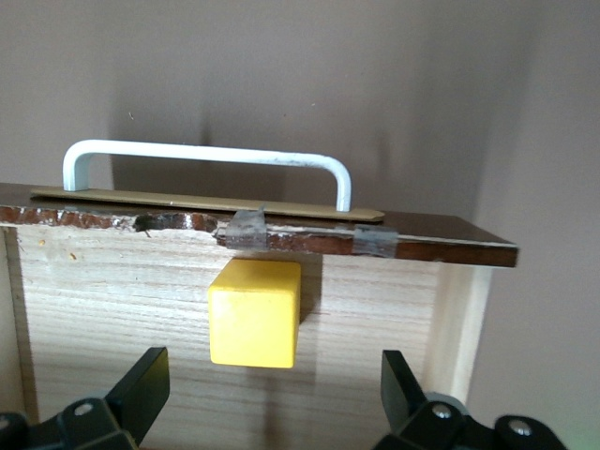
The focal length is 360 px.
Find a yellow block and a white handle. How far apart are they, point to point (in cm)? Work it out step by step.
Yellow block: pixel (253, 294), depth ≈ 20.0 cm
White handle: pixel (76, 164), depth ≈ 20.7 cm
Difference in the image plane ≈ 12.6 cm
Depth difference = 20.7 − 20.0 = 0.7 cm
Straight-line distance = √(difference in the image plane² + depth difference²) = √(12.6² + 0.7²) = 12.6 cm
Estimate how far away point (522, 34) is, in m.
0.31
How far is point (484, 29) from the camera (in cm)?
31.0
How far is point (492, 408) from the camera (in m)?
0.40
